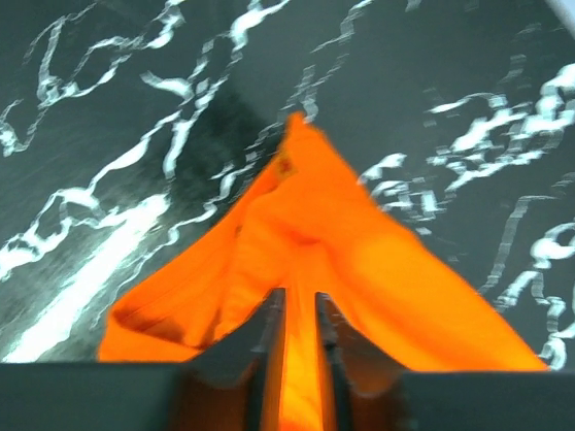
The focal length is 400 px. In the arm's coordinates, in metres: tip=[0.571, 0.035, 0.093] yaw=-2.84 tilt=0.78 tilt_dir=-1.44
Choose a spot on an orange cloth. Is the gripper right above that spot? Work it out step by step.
Orange cloth: pixel (307, 232)
Going straight down, the gripper lands at: (278, 273)
Error right in the picture ≈ 0.014 m
Error up in the picture ≈ 0.023 m
Picture right, in the arm's axes = (cos(yaw), sin(yaw)) = (cos(-2.84), sin(-2.84)) = (-0.955, -0.297)
Picture up, in the arm's axes = (-sin(yaw), cos(yaw)) = (0.297, -0.955)
Move = error right × picture right + error up × picture up = 0.014 × (-0.955, -0.297) + 0.023 × (0.297, -0.955) = (-0.007, -0.026) m
Goal = tip + move = (0.571, 0.035) + (-0.007, -0.026) = (0.564, 0.009) m
Length of the move = √((-0.007)² + (-0.026)²) = 0.027 m
Lined up (within 0.02 m)? 0.027 ≥ 0.02, so no
